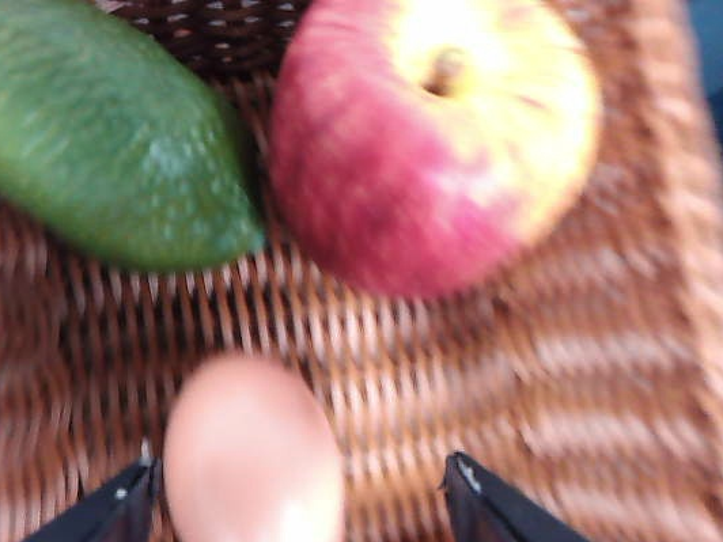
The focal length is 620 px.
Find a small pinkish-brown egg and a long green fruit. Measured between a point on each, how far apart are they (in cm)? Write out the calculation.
Small pinkish-brown egg: at (253, 477), depth ≈ 14.2 cm
Long green fruit: at (79, 128), depth ≈ 12.8 cm
Offset in the image plane ≈ 8.3 cm
Depth offset = 14.2 − 12.8 = 1.4 cm
Straight-line distance = √(offset in the image plane² + depth offset²) = √(8.3² + 1.4²) = 8.4 cm
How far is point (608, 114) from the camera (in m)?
0.152
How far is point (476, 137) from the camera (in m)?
0.116
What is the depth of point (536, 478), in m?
0.185
